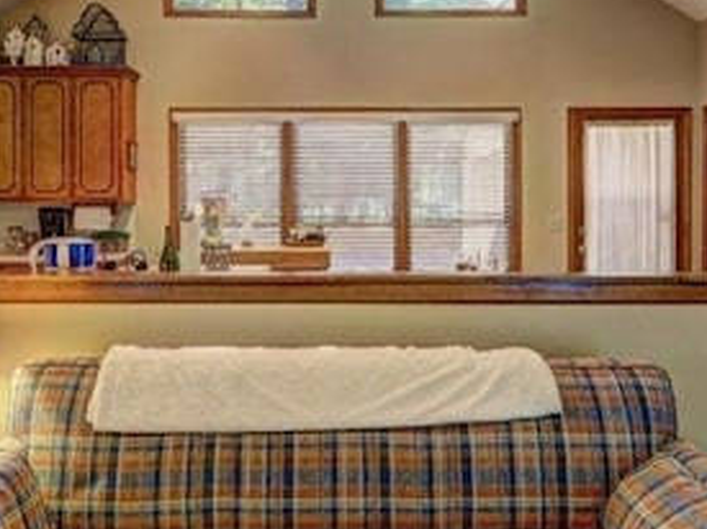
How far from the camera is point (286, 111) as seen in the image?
6.60 metres

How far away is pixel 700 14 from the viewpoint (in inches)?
255

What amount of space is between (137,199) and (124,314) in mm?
3916

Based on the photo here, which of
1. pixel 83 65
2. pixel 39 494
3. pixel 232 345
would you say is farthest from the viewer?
pixel 83 65

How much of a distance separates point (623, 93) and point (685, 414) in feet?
14.1

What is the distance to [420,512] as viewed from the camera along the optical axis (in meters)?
2.30

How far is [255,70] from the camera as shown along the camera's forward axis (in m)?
6.56

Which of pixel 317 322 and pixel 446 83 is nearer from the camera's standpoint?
pixel 317 322

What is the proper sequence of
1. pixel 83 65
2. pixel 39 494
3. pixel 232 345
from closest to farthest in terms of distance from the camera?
pixel 39 494
pixel 232 345
pixel 83 65

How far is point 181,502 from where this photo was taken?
230 cm

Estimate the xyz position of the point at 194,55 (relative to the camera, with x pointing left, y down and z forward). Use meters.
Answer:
(1.22, -1.61, 6.52)

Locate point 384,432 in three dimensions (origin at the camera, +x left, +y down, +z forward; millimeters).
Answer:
(-83, 452, 2361)

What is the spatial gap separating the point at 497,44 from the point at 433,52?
501 millimetres

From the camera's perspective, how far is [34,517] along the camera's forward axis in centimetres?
214

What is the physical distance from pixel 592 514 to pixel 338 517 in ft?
2.18

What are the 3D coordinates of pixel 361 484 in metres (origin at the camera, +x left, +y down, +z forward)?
(-0.02, 0.58, 2.32)

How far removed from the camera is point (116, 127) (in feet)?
20.3

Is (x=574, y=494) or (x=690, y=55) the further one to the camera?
(x=690, y=55)

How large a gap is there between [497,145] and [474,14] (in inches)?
40.5

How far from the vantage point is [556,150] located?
6.70 metres

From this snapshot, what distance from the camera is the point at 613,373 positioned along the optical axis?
2.48 meters

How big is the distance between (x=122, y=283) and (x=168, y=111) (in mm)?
4011

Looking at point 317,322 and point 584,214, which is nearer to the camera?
point 317,322
